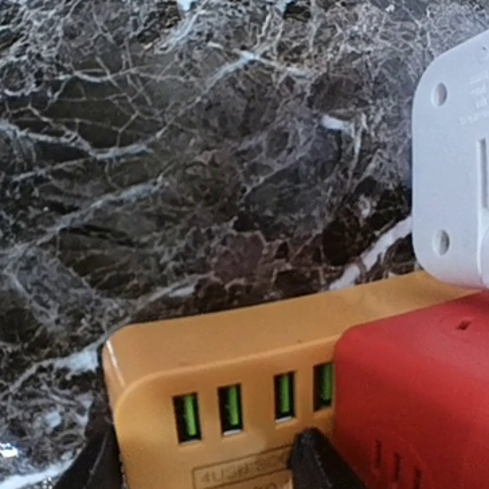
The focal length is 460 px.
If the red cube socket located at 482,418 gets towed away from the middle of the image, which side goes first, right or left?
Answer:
Right.
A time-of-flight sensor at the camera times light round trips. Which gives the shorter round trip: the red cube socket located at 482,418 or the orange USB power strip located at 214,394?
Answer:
The red cube socket.
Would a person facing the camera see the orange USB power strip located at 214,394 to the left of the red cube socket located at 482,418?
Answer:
No.
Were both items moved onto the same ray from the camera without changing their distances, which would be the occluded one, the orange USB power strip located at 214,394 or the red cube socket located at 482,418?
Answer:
The orange USB power strip.
